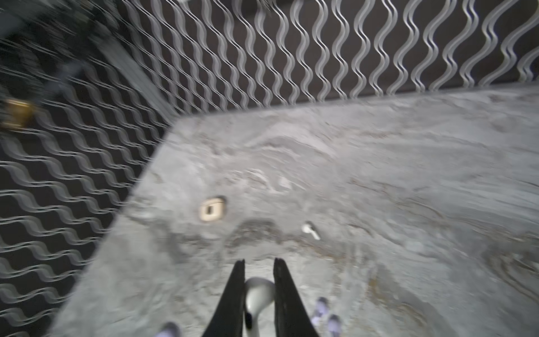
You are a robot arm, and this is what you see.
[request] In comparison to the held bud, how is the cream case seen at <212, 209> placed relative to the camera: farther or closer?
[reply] Farther.
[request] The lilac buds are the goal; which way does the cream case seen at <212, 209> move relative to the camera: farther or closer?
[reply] Closer.
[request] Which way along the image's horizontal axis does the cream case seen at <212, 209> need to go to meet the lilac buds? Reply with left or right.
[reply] Right.
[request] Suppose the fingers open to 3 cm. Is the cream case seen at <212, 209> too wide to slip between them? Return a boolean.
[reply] True
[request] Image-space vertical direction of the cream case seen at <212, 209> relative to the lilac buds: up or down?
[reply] Up.
